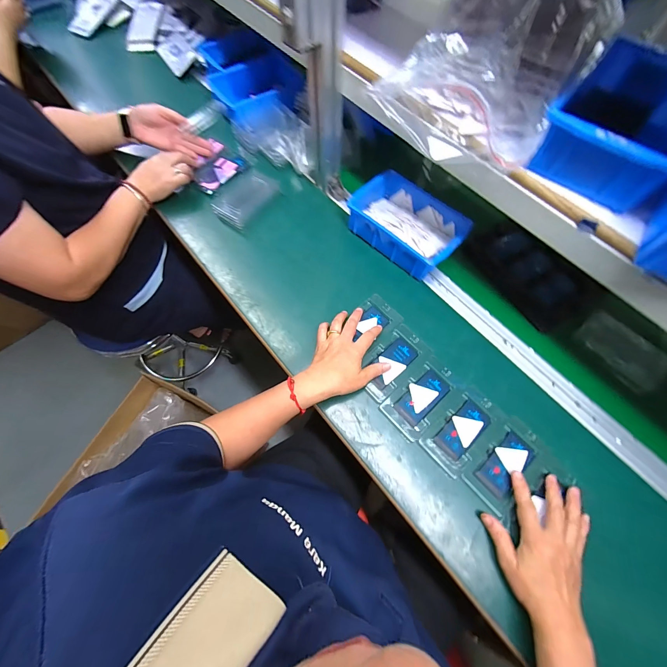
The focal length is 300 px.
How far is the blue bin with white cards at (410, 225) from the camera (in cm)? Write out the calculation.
Edge pixels: (359, 188), (450, 255)
True size ≈ 21.4 cm
Size in pixels = √((450 - 359)² + (255 - 188)²) = 113 px
Depth = focal length × true size / size in pixels = 300 × 21.4 / 113 = 56.8 cm
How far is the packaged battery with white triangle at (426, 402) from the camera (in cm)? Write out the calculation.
Edge pixels: (450, 371), (396, 426)
True size ≈ 12.2 cm
Size in pixels = √((450 - 396)² + (426 - 371)²) = 77 px
Depth = focal length × true size / size in pixels = 300 × 12.2 / 77 = 47.5 cm
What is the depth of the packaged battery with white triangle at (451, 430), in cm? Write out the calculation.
Edge pixels: (485, 399), (439, 465)
True size ≈ 12.2 cm
Size in pixels = √((485 - 439)² + (465 - 399)²) = 80 px
Depth = focal length × true size / size in pixels = 300 × 12.2 / 80 = 45.8 cm
